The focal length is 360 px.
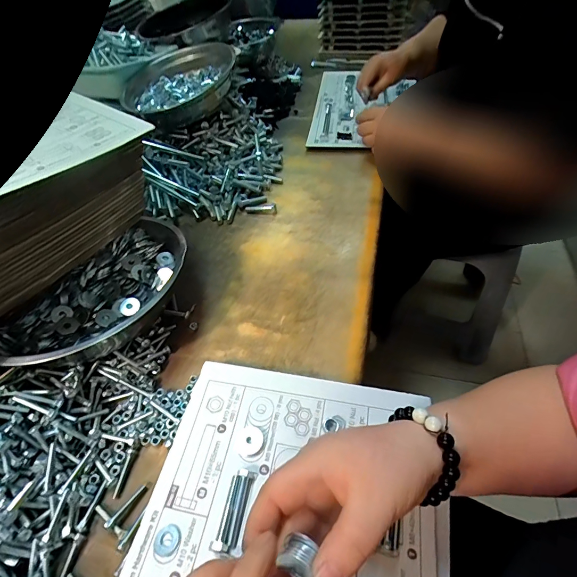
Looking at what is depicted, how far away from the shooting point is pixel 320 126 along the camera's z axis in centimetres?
77.0

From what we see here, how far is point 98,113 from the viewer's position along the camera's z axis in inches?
17.19

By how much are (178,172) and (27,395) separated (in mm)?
431

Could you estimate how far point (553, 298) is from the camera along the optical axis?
1.384 meters

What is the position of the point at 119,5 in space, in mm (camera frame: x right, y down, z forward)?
(-638, -1068, 1371)

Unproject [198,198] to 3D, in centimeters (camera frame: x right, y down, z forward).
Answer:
(-15.2, -15.3, 61.4)

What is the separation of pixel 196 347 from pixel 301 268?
181 millimetres

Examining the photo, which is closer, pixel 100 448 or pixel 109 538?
pixel 109 538

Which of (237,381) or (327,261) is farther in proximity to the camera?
(327,261)

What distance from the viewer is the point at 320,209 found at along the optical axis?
0.602 m

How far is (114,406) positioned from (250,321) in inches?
6.97

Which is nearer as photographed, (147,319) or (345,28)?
(147,319)

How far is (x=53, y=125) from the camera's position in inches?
16.28

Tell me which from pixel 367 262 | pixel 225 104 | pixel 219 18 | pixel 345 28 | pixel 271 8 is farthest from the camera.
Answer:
pixel 271 8

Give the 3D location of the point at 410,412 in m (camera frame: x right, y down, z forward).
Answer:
(0.081, 0.083, 0.243)

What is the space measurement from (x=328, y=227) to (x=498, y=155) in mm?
342

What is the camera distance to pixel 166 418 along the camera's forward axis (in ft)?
1.236

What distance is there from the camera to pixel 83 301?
17.61 inches

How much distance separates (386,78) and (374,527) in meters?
0.882

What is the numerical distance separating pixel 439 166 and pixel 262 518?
2.058ft

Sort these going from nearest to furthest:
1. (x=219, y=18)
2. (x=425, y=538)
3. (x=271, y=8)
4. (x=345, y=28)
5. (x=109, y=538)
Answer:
1. (x=425, y=538)
2. (x=109, y=538)
3. (x=219, y=18)
4. (x=345, y=28)
5. (x=271, y=8)

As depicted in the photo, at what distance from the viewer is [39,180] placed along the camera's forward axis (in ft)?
1.139

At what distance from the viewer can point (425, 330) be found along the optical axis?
3.769 feet
